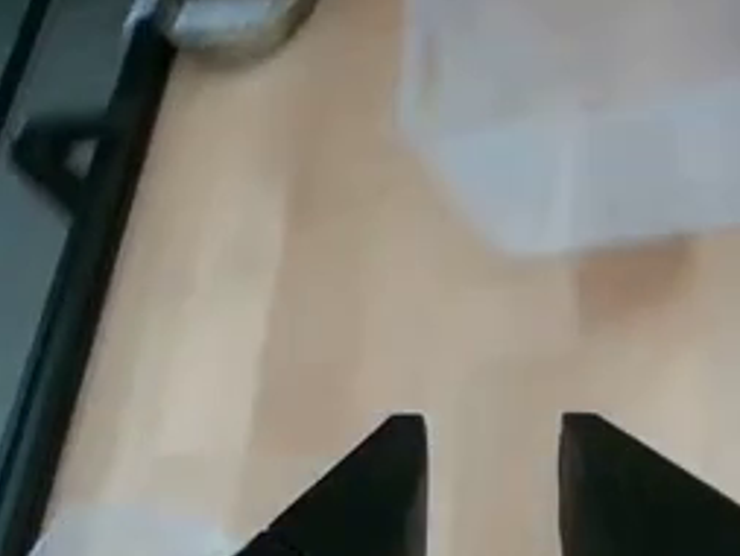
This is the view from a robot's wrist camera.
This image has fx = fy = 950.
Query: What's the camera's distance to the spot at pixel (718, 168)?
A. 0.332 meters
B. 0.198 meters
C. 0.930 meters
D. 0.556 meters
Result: A
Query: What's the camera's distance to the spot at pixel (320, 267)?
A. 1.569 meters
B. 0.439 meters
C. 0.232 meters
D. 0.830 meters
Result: B
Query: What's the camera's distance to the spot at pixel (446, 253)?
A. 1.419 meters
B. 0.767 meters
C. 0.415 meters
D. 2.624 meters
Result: C
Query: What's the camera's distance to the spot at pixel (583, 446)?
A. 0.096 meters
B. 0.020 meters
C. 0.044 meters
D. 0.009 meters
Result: A
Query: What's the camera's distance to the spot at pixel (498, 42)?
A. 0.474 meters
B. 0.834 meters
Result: A
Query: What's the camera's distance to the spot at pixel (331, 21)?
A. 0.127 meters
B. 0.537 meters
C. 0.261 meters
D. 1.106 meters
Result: B
